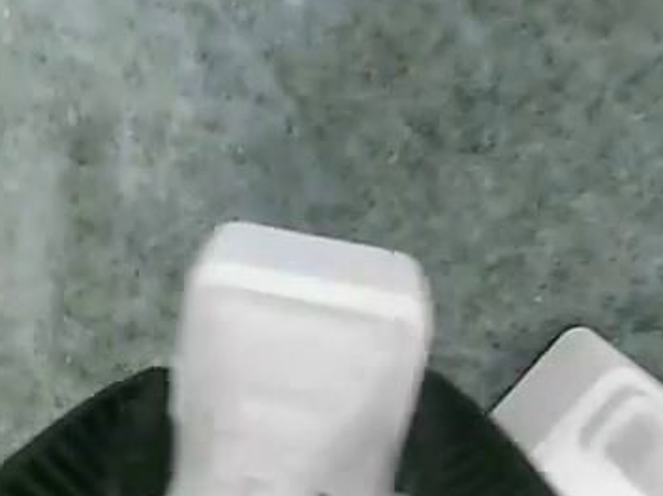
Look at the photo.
how far apart the surface at (551, 307) and the surface at (376, 419)
In cm, please.
Answer:
approx. 6.1 cm
What's the distance to the surface at (523, 79) from the camera position? In cm, please.
Answer:
approx. 14.9 cm
Need depth of the surface at (141, 260) from the camera. In cm, please.
Answer:
approx. 15.0 cm
Report the depth value at the surface at (376, 419). In cm, please.
Answer:
approx. 11.5 cm
Of the two, the surface at (660, 419) and the surface at (385, 342), which one is farther back?
Answer:
the surface at (660, 419)
The surface at (523, 79) and the surface at (620, 232): distance? In cm, please.
Answer:
approx. 3.5 cm
What's the camera depth reading for the surface at (620, 232)? In cm, please.
Answer:
approx. 16.0 cm
